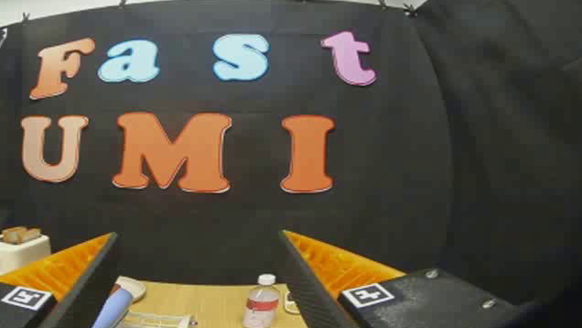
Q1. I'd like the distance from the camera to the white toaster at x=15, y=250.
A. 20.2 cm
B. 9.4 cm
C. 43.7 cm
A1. C.

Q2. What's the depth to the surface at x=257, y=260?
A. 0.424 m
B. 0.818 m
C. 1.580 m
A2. B.

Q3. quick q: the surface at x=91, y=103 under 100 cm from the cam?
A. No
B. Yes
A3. B.

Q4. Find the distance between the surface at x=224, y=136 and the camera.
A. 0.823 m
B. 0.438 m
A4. A.

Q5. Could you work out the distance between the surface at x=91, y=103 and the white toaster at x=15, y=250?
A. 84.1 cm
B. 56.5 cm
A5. B.

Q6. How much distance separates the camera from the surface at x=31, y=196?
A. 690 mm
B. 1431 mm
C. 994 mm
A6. A.

